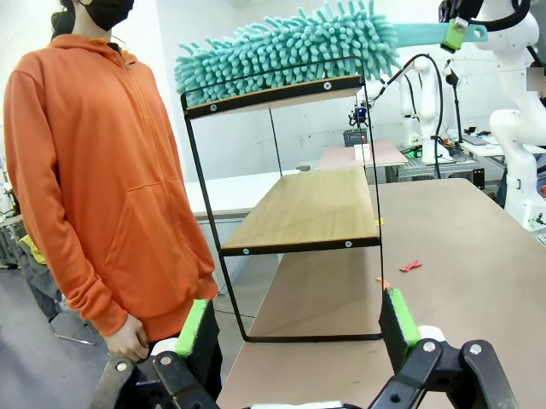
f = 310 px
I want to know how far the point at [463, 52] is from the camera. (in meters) About 2.780 meters
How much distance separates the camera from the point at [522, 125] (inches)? About 27.6 inches
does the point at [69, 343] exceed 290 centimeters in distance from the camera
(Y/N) N
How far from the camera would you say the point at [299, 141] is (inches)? About 140.8 inches
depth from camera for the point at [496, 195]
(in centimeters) About 263.6 centimeters
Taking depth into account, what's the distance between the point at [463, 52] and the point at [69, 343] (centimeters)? About 479.9 centimeters
